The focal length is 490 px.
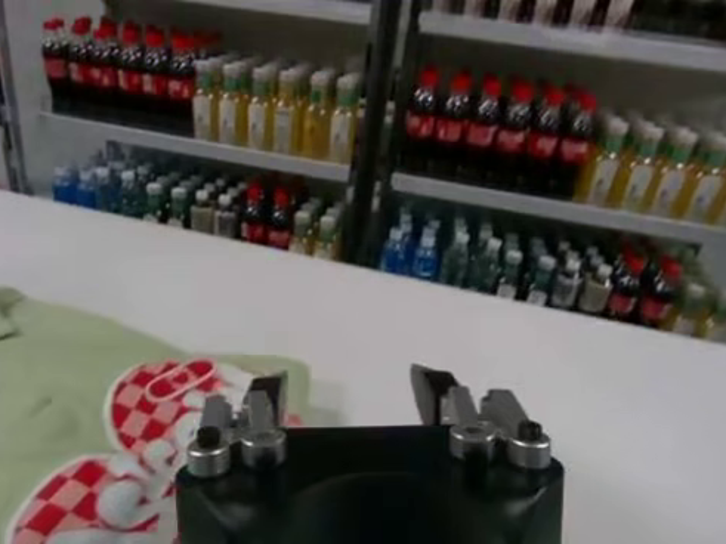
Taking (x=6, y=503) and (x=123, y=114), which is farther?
(x=123, y=114)

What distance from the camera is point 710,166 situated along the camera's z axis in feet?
3.61

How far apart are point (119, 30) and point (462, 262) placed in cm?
111.3

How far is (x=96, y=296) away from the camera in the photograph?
412 millimetres

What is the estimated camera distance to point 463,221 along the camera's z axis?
1.37 metres

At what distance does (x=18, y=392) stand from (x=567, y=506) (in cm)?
34.8

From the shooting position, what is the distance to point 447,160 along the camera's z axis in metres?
1.21

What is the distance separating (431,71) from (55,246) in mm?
918

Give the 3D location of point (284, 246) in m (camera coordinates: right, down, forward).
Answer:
(-0.217, -0.071, 1.341)

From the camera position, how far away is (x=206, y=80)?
121.8cm

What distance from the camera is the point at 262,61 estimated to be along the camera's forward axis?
1357 millimetres

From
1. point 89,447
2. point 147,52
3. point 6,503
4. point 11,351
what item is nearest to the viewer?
point 6,503

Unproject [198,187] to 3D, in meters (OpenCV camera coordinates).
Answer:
(-0.488, -0.252, 1.436)

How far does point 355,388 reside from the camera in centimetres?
35.7

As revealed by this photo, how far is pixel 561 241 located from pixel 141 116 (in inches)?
46.71

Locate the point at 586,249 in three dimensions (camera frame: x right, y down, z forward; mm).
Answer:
(590, -60, 1323)

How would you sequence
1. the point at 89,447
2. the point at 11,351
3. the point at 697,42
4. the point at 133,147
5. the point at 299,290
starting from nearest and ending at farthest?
the point at 89,447
the point at 11,351
the point at 299,290
the point at 697,42
the point at 133,147

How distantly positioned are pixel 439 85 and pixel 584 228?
59.2 centimetres

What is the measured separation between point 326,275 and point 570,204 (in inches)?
33.39

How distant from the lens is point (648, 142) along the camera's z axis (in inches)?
43.31

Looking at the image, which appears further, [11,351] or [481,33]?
[481,33]

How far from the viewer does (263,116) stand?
1.22 metres

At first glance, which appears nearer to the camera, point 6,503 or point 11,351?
point 6,503
